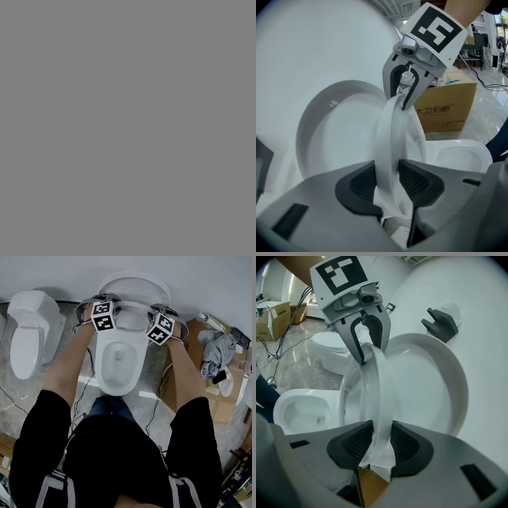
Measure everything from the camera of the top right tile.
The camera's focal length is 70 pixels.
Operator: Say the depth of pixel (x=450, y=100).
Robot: roughly 471 millimetres
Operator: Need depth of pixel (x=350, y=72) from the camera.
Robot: roughly 371 millimetres
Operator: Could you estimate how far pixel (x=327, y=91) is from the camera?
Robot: roughly 120 millimetres
